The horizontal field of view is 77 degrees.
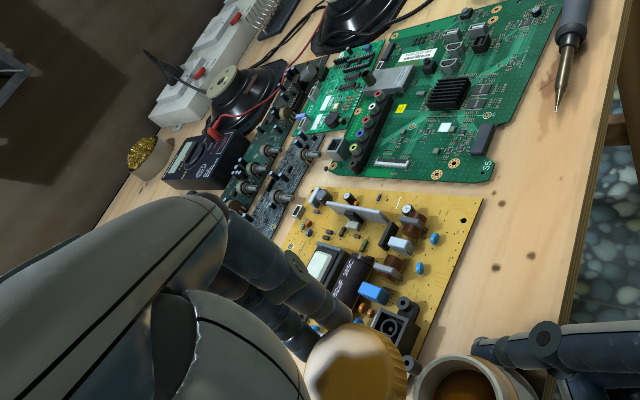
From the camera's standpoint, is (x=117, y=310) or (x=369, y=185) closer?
(x=117, y=310)

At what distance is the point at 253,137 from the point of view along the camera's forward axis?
49.7 cm

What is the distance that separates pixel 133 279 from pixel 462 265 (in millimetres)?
203

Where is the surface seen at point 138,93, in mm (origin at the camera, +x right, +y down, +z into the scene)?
(-324, -190, 725)

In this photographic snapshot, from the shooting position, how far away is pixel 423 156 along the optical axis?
0.987ft

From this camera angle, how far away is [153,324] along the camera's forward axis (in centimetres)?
7.5

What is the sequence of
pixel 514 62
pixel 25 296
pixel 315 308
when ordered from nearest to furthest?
pixel 25 296, pixel 315 308, pixel 514 62

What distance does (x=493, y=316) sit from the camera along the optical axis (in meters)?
0.213

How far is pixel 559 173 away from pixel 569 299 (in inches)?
2.82

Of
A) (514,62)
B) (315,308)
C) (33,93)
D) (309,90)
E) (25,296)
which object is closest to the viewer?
(25,296)

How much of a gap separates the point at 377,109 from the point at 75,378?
317 mm

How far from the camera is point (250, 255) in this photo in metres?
0.139

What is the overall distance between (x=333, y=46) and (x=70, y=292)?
18.32 inches

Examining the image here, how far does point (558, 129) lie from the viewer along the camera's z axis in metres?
0.248

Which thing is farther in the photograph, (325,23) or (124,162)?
(124,162)

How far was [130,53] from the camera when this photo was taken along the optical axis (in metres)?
0.712

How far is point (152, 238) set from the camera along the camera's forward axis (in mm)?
90

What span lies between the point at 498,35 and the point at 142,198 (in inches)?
20.53

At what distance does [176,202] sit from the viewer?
4.38 inches

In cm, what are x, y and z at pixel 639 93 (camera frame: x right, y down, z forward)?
(51.6, -17.2, 65.7)

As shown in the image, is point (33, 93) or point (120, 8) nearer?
point (33, 93)

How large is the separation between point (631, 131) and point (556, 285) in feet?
2.320

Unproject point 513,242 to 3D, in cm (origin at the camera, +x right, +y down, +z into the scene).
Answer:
(10.9, 2.4, 22.8)
